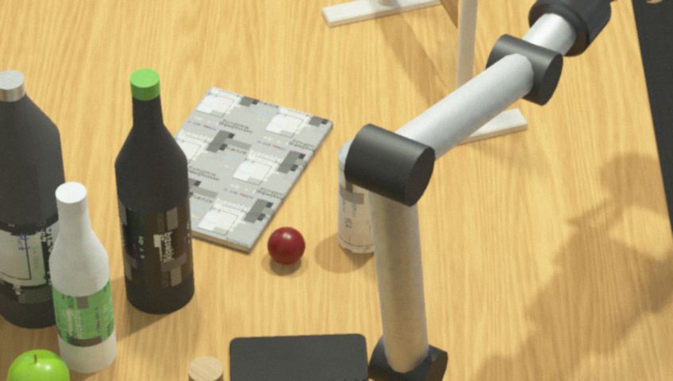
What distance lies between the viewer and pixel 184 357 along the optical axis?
2155 mm

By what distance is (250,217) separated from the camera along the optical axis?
2299 millimetres

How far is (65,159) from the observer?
238.6 centimetres

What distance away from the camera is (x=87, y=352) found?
2.12 meters

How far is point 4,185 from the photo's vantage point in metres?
2.04

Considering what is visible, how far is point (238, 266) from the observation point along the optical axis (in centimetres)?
225.7

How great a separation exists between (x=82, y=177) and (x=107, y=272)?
0.32 meters

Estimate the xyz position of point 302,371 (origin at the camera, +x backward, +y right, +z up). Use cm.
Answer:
(-213.1, -3.5, -19.0)

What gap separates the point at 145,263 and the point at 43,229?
4.76 inches

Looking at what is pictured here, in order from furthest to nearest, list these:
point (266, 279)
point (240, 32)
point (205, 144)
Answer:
point (240, 32)
point (205, 144)
point (266, 279)

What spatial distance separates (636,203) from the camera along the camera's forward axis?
2.34 meters

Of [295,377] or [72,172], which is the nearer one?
[295,377]

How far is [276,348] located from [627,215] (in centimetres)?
45.3

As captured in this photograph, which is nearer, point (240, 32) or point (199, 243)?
point (199, 243)

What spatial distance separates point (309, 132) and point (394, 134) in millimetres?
682

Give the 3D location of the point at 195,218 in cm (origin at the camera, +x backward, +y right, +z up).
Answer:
(-229.8, -16.0, -3.2)

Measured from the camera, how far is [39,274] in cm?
213.1
